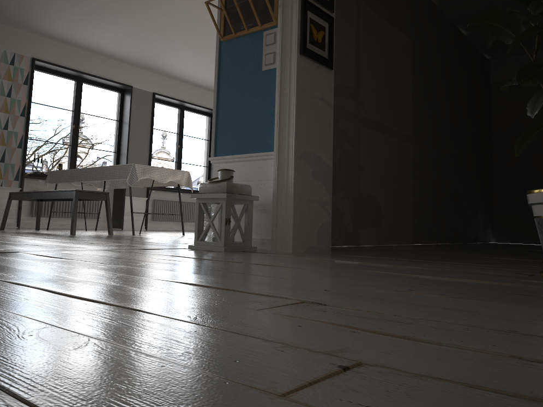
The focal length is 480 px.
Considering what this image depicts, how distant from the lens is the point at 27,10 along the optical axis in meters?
6.48

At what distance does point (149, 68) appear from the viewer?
8.86 metres

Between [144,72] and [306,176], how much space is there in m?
7.01

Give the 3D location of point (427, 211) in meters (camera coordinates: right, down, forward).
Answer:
(1.78, 0.09, 5.55)

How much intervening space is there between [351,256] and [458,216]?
167 inches

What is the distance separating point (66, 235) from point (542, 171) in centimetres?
671

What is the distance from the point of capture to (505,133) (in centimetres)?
769

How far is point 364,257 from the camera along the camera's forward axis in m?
2.61

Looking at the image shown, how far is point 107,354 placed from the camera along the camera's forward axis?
0.56 m

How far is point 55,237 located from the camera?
13.0ft

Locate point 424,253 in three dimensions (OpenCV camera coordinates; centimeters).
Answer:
(102, 33, 325)

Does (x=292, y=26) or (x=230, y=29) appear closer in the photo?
(x=292, y=26)

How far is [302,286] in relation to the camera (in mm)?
1252

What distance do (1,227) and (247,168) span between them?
4179mm

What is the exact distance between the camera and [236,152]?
3113mm

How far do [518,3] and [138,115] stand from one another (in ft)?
20.9

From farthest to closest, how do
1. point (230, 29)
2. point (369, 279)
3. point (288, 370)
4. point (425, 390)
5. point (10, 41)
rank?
1. point (10, 41)
2. point (230, 29)
3. point (369, 279)
4. point (288, 370)
5. point (425, 390)

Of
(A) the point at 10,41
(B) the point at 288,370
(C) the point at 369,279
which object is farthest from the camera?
(A) the point at 10,41

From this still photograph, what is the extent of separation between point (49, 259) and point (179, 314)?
49.6 inches

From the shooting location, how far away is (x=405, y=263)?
2231mm

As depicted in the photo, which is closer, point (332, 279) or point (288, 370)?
point (288, 370)

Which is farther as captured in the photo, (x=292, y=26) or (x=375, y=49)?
(x=375, y=49)

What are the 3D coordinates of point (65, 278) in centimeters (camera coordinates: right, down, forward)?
(-52, 19, 123)
